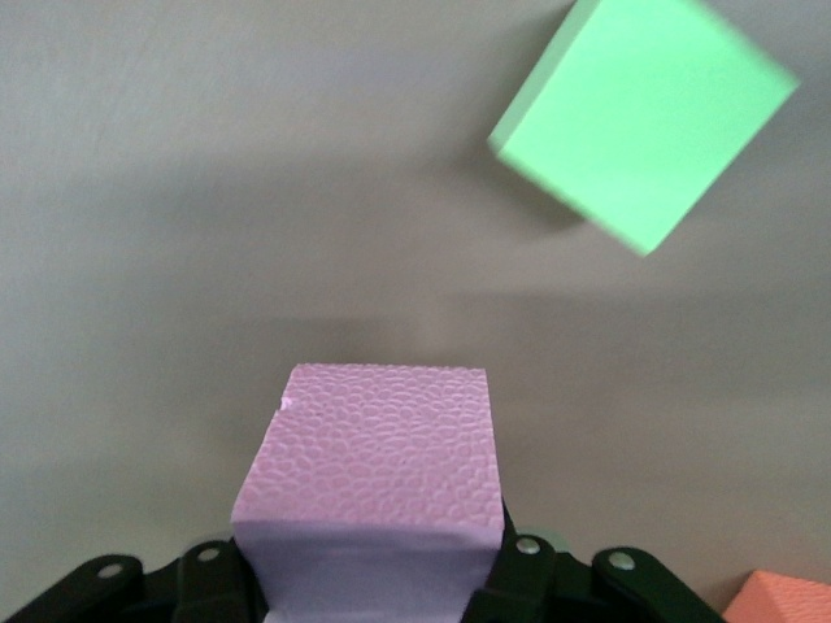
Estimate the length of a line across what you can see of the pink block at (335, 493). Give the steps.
True span ≈ 6.0 cm
Edges: (239, 493), (500, 493)
Apparent span = 500 - 239 = 261 px
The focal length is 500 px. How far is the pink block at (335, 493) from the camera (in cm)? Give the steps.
Distance from the camera = focal length * true span / apparent span = 500 * 6.0 / 261 = 11.5 cm
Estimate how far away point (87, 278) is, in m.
0.25
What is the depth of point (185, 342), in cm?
26.2
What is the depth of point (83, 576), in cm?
10.2
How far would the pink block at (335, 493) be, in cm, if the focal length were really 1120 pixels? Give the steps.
Distance from the camera = focal length * true span / apparent span = 1120 * 6.0 / 261 = 25.7 cm
